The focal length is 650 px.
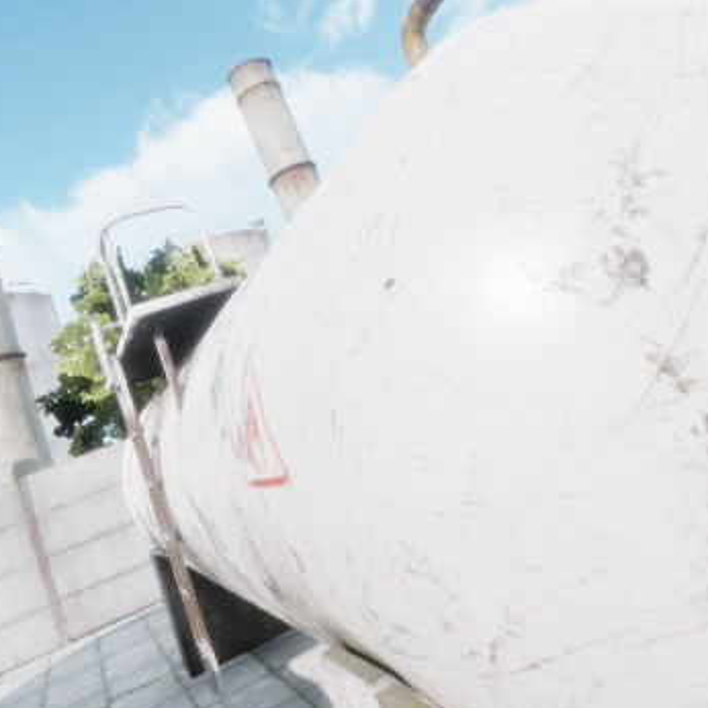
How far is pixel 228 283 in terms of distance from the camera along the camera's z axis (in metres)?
5.24

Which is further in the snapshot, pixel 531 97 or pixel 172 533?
pixel 172 533

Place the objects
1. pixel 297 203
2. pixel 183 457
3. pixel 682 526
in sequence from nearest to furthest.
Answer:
pixel 682 526
pixel 183 457
pixel 297 203

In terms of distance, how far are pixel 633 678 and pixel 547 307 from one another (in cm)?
93

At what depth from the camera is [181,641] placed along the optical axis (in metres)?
9.59

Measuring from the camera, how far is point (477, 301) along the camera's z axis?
6.19 feet

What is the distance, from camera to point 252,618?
10030mm

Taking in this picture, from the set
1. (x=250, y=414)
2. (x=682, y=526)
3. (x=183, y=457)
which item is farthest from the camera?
(x=183, y=457)

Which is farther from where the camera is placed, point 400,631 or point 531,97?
point 400,631

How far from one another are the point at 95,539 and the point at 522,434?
15.4 metres

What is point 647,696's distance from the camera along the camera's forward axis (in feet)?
6.25

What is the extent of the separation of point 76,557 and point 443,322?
15.4 metres

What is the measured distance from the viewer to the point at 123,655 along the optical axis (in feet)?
39.6

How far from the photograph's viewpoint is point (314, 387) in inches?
91.9

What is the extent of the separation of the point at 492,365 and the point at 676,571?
61 centimetres

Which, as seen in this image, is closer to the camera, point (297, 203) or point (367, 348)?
point (367, 348)

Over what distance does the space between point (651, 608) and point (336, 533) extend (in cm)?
101

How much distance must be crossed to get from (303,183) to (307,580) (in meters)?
70.4

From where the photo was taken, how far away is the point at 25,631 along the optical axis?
14.3m

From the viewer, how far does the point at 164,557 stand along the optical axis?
9.68m

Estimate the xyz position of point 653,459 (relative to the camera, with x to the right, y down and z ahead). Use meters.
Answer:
(0.69, 0.23, 1.75)

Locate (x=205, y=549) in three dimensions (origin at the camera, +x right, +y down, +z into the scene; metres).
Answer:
(-1.23, 1.54, 5.41)

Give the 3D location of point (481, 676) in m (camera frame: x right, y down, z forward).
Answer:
(0.33, 0.88, 2.07)
